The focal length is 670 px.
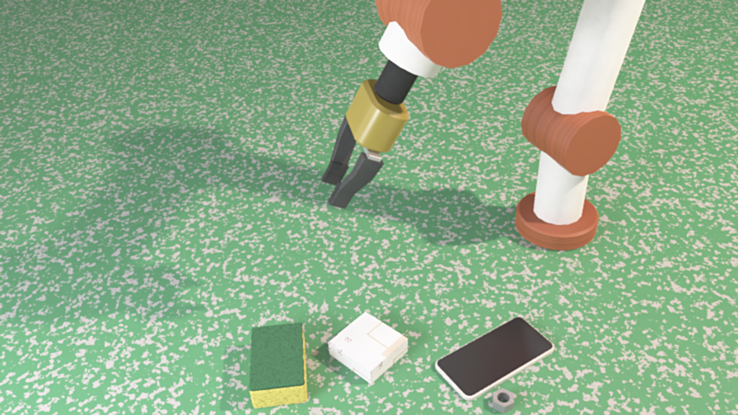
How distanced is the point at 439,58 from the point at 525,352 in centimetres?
43.6

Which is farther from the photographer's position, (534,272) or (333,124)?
(333,124)

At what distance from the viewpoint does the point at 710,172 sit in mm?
1277

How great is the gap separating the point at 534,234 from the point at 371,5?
3.984 ft

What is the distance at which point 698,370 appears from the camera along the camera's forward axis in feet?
2.970

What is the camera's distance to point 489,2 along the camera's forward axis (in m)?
0.736

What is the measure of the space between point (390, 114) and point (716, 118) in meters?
0.964

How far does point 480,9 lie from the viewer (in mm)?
736

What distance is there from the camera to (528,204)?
1163 mm

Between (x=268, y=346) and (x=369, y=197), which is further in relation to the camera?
(x=369, y=197)

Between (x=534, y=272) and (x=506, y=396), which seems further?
(x=534, y=272)

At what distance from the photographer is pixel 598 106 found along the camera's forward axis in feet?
3.258

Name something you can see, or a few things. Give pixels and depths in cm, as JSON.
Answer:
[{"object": "box", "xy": [368, 347], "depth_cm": 92.8}, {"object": "nut", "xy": [505, 396], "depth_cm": 87.7}, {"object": "sponge", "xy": [277, 366], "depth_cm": 89.1}, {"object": "phone", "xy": [493, 357], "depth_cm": 92.7}]

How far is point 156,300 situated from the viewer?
1060 millimetres

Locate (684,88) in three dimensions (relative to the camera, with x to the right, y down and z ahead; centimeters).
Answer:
(73.1, -27.6, 155.4)

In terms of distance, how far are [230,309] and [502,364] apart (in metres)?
0.419

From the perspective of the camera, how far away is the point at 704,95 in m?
1.525

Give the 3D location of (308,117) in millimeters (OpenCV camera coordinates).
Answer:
(-138, -205, 1523)
